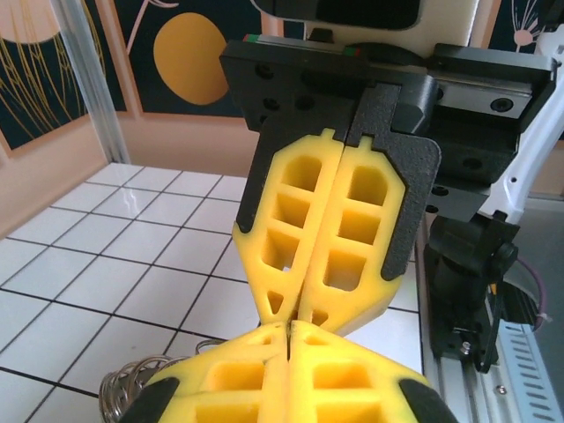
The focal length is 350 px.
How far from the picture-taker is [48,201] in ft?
2.361

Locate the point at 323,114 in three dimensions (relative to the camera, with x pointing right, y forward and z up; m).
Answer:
(0.014, 0.108, 0.031)

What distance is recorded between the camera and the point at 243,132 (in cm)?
78.4

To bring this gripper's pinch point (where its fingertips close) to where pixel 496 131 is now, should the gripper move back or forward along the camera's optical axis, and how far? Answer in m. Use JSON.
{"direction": "forward", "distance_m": 0.025}

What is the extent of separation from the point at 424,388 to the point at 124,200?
731 mm

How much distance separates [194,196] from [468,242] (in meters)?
0.511

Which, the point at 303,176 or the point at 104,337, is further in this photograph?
the point at 104,337

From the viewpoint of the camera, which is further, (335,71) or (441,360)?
(441,360)

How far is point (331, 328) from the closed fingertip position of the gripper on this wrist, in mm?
14

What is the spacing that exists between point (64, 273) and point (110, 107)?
457 millimetres

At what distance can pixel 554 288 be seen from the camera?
48.4cm

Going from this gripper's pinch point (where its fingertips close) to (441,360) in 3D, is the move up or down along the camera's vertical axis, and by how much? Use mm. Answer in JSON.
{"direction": "down", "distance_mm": 137}

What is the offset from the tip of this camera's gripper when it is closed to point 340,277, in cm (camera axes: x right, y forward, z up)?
(1.8, 1.6, 1.4)

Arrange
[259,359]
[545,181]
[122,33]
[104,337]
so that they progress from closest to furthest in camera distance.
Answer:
[259,359], [104,337], [545,181], [122,33]

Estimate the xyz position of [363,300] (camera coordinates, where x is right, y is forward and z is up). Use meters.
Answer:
(0.023, 0.096, -0.024)

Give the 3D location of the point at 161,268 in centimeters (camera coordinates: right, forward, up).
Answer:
(-18.5, 54.2, -8.5)

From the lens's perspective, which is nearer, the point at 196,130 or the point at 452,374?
the point at 452,374

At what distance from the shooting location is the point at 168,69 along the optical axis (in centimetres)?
74.6

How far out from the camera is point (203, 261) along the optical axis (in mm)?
553

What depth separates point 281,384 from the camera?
0.062m

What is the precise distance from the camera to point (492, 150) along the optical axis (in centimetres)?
11.7

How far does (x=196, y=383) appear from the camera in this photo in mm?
63

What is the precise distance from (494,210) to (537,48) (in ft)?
0.570

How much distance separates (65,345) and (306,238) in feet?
1.512

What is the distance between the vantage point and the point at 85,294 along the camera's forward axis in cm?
50.0

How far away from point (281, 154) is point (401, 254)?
46mm

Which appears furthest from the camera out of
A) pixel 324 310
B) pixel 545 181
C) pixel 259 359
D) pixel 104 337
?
pixel 545 181
